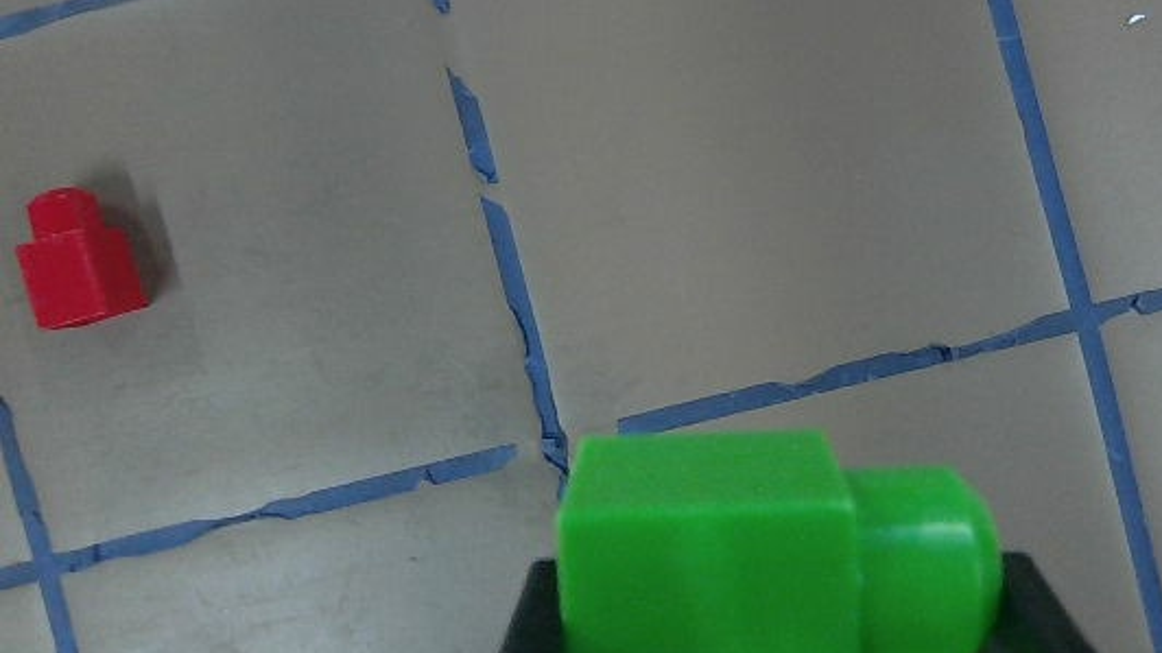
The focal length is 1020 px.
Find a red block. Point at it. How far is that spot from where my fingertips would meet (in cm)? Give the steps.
Where the fingertips would meet: pixel (778, 608), depth ≈ 16.0 cm
Red block: pixel (79, 265), depth ≈ 42.2 cm
Forward = object depth − fingertip depth = 42.2 − 16.0 = 26.2 cm
Right of the fingertips ≈ -27.2 cm
Down from the fingertips ≈ -4.8 cm
Straight-line distance = √(forward² + right² + down²) = √(26.2² + (-27.2)² + (-4.8)²) = 38.1 cm
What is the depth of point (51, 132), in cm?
45.4
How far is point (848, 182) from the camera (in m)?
0.447
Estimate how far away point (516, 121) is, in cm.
44.9
